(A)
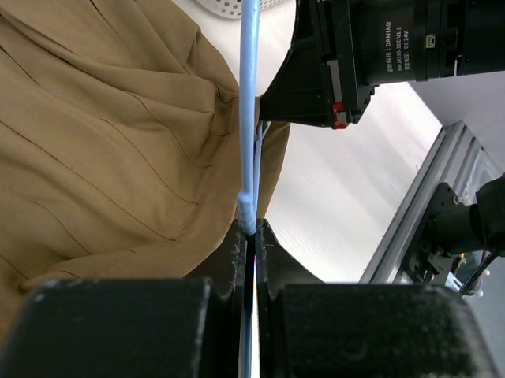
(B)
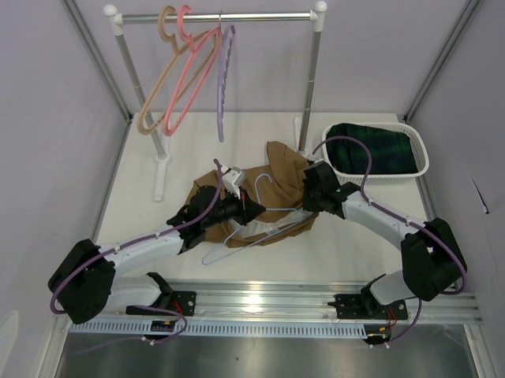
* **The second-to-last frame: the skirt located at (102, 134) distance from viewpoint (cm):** 22.2
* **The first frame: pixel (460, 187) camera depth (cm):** 54.3
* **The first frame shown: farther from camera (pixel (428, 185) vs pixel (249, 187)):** pixel (428, 185)
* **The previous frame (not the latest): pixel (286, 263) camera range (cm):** 9.3
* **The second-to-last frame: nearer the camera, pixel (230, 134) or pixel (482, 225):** pixel (230, 134)
